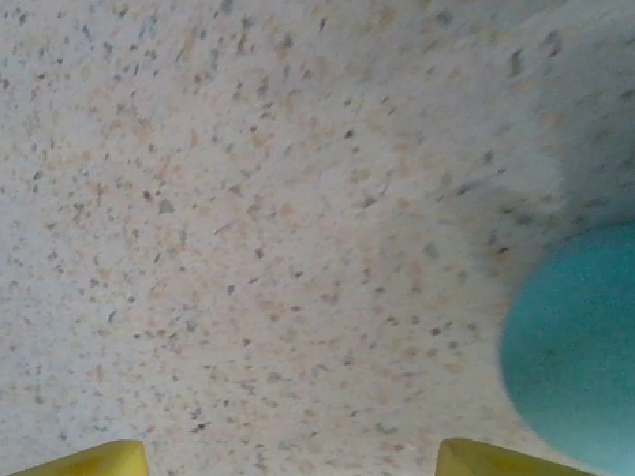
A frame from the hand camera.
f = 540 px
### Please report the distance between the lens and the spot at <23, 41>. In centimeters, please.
16.0

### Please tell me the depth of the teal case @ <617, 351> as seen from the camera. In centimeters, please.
8.5

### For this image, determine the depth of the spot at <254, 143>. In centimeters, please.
13.2

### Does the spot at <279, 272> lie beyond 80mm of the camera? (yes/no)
Yes

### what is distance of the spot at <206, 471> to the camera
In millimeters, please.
165

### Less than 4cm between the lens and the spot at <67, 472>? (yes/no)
No

